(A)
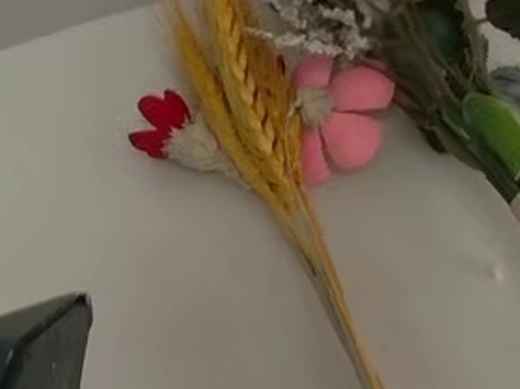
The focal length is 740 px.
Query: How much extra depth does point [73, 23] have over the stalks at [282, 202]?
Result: 8.4 centimeters
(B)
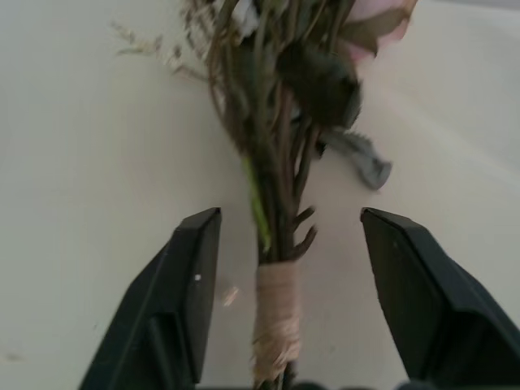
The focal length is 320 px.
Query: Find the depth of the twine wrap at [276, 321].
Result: 9.7 centimeters
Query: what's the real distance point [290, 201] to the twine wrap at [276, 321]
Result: 4.0 centimeters
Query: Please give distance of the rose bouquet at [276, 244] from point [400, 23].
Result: 10.8 centimeters
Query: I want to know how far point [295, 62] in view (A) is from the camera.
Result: 27.1 centimeters
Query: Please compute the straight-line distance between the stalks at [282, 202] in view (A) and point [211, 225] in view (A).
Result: 3.2 centimeters
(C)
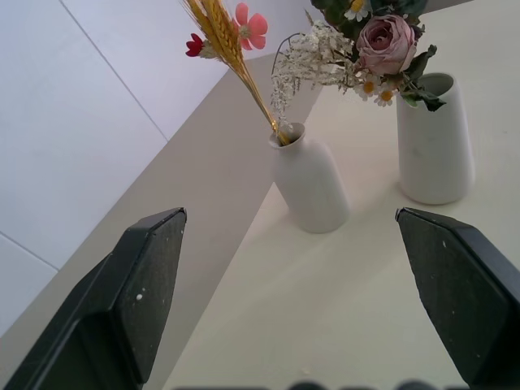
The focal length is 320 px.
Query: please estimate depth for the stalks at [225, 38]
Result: 31.3 centimeters
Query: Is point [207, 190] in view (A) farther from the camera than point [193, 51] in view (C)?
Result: no
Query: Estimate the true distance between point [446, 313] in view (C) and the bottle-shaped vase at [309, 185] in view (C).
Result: 30.1 centimeters
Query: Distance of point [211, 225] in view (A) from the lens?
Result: 27.8 centimeters
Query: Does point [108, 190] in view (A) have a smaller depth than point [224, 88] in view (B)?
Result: no
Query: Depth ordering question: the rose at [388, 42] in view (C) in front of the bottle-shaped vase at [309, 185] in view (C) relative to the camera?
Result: yes
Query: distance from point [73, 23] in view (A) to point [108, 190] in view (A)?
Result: 9.9 centimeters
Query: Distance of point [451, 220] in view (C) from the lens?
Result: 8.2 centimeters
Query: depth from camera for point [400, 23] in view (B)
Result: 13.4 centimeters
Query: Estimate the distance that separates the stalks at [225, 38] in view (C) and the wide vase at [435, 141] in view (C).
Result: 23.3 centimeters
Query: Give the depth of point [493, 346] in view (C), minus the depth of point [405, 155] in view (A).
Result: -22.6 centimeters
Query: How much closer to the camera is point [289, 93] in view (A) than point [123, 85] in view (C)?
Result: 47.4 centimeters
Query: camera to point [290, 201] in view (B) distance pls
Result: 11.2 centimeters
